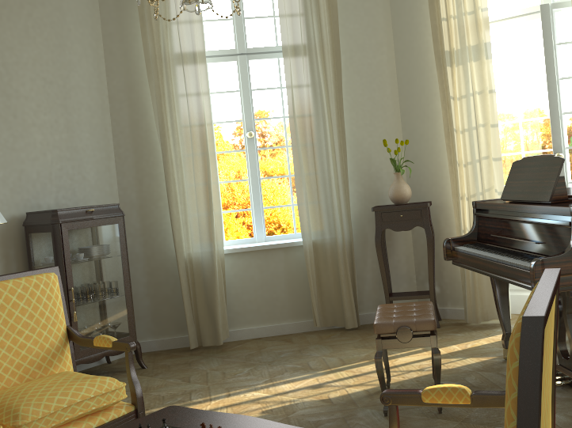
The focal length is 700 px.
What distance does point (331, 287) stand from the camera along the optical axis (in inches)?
257

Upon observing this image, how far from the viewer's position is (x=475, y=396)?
2203 millimetres

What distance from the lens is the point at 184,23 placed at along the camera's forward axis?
20.6 feet

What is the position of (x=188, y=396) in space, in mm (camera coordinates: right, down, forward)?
(-678, 1272, 4975)

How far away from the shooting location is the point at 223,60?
22.3 ft

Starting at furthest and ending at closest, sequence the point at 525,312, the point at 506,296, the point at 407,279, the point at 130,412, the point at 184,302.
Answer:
the point at 407,279 → the point at 184,302 → the point at 506,296 → the point at 130,412 → the point at 525,312

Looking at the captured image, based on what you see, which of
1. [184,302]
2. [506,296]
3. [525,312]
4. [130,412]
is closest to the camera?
[525,312]

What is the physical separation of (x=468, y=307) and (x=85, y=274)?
10.6 ft

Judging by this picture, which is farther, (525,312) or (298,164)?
(298,164)

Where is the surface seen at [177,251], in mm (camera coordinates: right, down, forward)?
(-961, 335, 6297)

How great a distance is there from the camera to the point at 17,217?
572 centimetres

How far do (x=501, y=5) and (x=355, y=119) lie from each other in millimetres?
1685

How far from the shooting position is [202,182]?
20.7 feet

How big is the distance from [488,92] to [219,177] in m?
2.64

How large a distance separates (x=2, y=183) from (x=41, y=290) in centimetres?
220

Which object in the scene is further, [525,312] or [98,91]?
[98,91]

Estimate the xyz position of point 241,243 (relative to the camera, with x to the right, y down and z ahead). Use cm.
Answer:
(-43, 28, 688)

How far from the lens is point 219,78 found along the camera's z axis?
6.82 metres

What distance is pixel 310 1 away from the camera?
637 centimetres

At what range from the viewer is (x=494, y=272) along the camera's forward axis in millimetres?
4169

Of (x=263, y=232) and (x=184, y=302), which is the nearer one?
(x=184, y=302)

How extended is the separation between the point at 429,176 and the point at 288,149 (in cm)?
140

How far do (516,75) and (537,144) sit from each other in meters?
0.65
